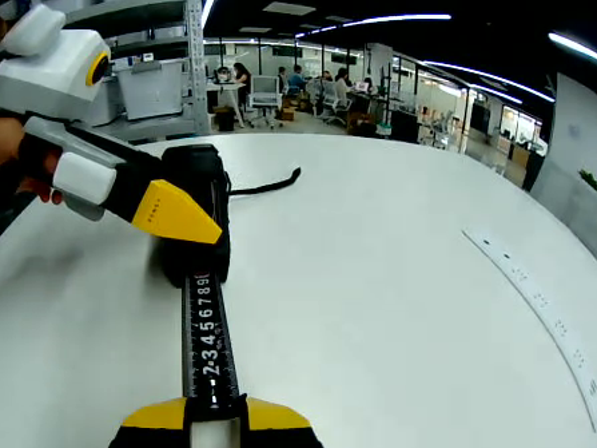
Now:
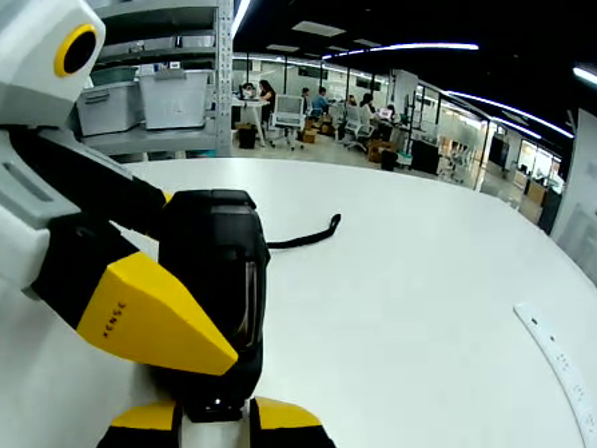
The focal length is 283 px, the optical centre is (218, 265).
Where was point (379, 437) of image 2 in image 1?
[329, 305]
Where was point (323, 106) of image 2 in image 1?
[300, 83]
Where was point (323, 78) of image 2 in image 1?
[298, 56]
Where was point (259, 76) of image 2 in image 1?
[234, 60]
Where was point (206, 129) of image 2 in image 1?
[184, 114]
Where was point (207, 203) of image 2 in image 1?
[188, 151]
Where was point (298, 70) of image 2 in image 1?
[272, 50]
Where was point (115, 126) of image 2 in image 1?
[98, 120]
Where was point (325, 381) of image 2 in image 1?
[283, 271]
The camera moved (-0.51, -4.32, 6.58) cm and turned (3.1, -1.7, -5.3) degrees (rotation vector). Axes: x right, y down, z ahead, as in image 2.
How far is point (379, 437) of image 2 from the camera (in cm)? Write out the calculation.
In image 1: (329, 305)
Lens distortion: too large to triangulate
Estimated depth ≈ 10.4 cm
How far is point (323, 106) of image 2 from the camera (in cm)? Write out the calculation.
In image 1: (300, 83)
Lens distortion: too large to triangulate
Estimated depth ≈ 483.6 cm
